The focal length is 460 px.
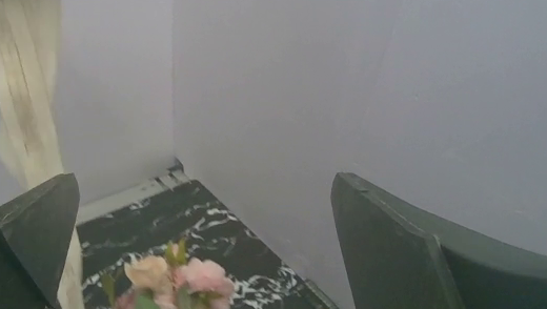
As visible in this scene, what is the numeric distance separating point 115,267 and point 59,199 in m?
0.577

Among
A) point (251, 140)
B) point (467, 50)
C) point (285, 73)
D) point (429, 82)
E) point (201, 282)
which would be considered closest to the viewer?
point (467, 50)

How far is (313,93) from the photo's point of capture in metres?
0.566

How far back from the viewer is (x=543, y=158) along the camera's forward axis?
399 mm

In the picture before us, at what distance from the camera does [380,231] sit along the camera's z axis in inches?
4.45

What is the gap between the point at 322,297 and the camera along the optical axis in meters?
0.655

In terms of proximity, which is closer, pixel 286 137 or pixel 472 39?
pixel 472 39

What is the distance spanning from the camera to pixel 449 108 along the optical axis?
1.455ft

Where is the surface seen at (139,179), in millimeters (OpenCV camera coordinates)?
(-268, 49, 885)

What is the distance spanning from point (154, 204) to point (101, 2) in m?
0.345

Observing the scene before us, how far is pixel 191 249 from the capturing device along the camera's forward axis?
703mm

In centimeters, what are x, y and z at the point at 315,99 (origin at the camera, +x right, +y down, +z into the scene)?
(4.9, -6.8, 56.7)

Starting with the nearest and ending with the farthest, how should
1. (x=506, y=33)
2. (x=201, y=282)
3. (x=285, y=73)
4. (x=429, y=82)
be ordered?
1. (x=506, y=33)
2. (x=429, y=82)
3. (x=201, y=282)
4. (x=285, y=73)

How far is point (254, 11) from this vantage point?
1.983 ft

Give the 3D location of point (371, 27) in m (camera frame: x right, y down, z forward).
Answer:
(0.099, -0.131, 0.478)

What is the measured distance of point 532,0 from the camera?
1.207 feet

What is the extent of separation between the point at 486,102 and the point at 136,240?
521 millimetres

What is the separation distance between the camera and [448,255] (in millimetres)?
84

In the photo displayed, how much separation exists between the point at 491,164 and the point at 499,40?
109 millimetres

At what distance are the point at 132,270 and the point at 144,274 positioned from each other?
16 millimetres

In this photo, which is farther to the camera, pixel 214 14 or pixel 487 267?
pixel 214 14

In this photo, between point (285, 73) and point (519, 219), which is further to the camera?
point (285, 73)

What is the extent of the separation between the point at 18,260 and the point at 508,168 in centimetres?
41.5
